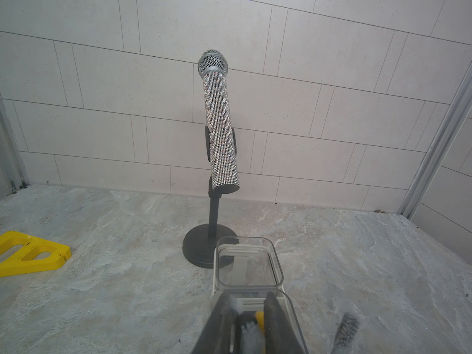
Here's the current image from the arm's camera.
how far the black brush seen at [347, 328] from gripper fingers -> 11.1 inches.
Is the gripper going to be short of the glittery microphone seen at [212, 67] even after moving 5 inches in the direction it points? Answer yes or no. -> Yes.
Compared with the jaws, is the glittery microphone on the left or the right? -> Left.
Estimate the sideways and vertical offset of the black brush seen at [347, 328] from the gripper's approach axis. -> Right by 5.7 inches, down by 8.5 inches.
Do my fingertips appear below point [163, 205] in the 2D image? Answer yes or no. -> Yes.
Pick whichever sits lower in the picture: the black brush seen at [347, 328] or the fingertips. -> The black brush seen at [347, 328].
